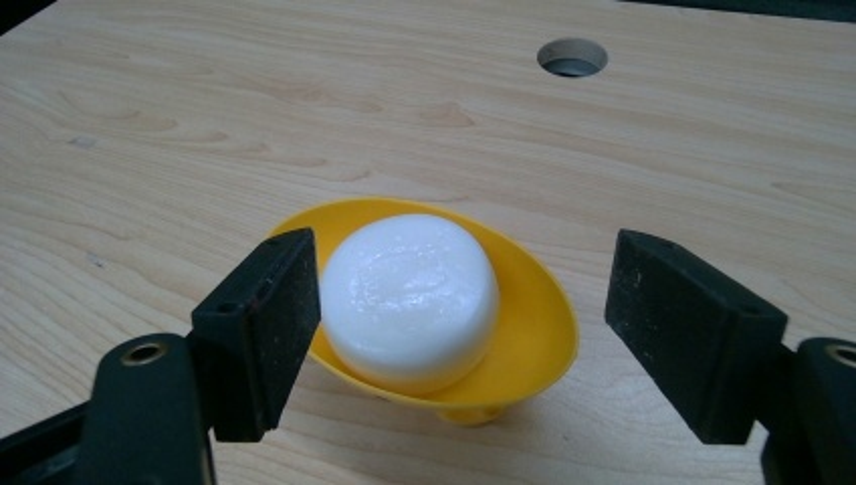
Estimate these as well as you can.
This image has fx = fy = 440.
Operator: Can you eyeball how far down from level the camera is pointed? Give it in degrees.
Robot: 55 degrees
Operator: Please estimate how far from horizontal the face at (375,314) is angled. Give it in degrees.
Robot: 2 degrees
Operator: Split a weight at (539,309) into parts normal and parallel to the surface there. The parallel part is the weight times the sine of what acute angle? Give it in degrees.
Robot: 47 degrees
